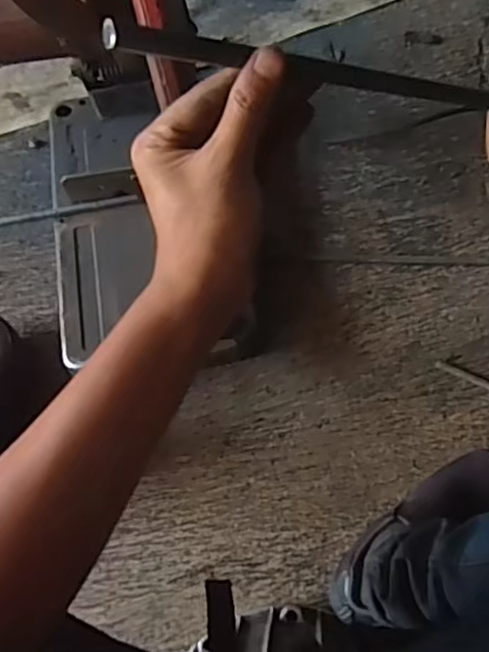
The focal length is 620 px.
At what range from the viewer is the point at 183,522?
80.2 cm

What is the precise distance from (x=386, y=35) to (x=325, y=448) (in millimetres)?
750

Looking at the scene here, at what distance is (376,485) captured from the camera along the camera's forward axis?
0.793 metres

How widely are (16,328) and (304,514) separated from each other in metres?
0.477

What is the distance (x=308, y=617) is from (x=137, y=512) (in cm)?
25.1

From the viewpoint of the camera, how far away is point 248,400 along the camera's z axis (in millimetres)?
851

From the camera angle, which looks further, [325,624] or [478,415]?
[478,415]

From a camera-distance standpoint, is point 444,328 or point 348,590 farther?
point 444,328

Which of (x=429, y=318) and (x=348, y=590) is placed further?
(x=429, y=318)

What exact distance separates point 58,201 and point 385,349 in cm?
51.7

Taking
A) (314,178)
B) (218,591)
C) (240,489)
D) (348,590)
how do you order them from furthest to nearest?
1. (314,178)
2. (240,489)
3. (348,590)
4. (218,591)

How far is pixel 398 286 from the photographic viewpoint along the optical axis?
0.896m

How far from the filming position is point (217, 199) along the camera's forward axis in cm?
30.3

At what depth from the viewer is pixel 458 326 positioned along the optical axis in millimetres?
859

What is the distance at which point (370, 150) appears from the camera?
3.239ft

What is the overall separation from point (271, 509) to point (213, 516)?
74mm

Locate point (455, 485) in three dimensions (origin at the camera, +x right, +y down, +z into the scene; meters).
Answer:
(0.249, 0.187, 0.704)

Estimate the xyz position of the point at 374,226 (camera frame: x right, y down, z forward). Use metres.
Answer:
(0.204, -0.155, 0.932)

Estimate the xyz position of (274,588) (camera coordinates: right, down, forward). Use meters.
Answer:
(0.040, 0.319, 0.761)

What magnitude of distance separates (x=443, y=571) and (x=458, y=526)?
5.5 cm

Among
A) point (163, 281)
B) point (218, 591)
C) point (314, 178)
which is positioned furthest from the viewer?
point (314, 178)

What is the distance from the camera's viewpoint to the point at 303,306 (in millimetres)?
886

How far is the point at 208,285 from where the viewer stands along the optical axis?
0.313m
